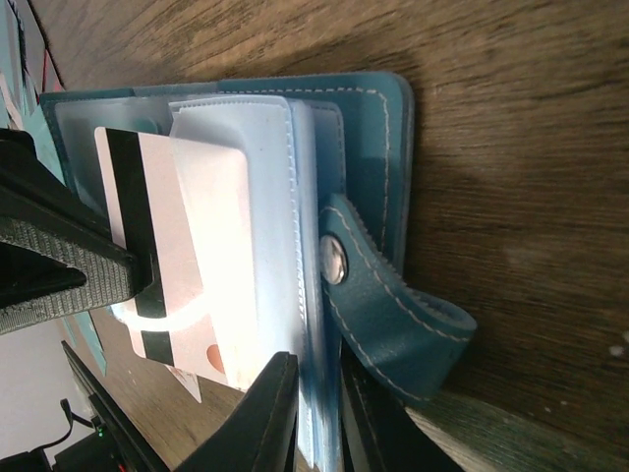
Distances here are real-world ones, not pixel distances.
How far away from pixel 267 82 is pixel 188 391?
0.620ft

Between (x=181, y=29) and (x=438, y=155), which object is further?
(x=181, y=29)

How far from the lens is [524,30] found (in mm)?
52

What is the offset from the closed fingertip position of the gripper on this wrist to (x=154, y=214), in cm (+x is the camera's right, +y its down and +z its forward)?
(-5.0, -4.1, 2.2)

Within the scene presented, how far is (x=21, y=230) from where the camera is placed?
0.116 m

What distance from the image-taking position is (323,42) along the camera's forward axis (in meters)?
0.076

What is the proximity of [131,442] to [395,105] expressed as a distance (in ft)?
1.590

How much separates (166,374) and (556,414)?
22.4cm

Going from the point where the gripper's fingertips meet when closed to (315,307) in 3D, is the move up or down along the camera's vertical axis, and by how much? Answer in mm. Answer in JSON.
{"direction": "up", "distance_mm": 20}

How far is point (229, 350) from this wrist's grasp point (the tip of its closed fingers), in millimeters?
35

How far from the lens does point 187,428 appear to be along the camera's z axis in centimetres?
24.3

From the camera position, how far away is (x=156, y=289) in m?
0.130

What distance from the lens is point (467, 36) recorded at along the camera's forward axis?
5.7 centimetres

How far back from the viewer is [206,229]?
10.6 centimetres

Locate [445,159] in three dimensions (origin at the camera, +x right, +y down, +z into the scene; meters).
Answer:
(0.023, -0.013, 0.066)

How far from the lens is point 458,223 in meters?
0.067

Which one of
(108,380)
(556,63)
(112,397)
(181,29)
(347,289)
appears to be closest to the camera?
(556,63)

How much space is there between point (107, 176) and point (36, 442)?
0.827 meters

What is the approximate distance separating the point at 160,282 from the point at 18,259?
0.065m

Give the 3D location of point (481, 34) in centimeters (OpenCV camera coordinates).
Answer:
(2.5, -2.9, 5.6)

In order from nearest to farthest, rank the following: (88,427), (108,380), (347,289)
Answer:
1. (347,289)
2. (108,380)
3. (88,427)

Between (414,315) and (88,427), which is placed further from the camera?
(88,427)

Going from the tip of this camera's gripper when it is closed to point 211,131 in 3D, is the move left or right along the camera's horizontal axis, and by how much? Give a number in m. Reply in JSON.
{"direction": "left", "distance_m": 0.026}

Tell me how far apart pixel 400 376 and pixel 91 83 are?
0.607ft

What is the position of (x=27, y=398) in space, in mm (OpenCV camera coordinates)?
(-508, 290, 675)

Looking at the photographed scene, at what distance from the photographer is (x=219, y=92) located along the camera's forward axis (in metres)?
0.101

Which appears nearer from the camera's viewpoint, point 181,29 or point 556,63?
point 556,63
